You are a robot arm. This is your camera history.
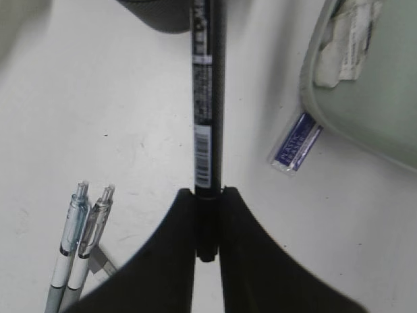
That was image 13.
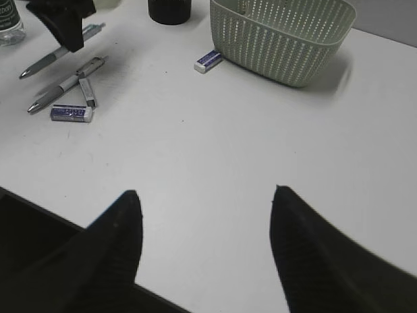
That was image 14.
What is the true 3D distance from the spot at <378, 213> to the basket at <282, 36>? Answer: about 25.4 cm
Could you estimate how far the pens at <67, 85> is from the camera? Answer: about 46.1 cm
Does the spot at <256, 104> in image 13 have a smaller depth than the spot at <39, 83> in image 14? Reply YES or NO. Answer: YES
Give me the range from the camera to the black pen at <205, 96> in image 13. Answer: about 9.4 cm
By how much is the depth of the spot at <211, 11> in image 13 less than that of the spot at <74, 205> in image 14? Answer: 28.2 cm
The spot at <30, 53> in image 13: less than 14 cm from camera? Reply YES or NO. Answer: NO
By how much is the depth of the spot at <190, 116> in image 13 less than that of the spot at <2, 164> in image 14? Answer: 12.5 cm
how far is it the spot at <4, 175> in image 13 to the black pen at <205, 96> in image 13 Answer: about 25.6 cm
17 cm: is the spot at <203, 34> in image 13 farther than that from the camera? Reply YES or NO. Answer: NO
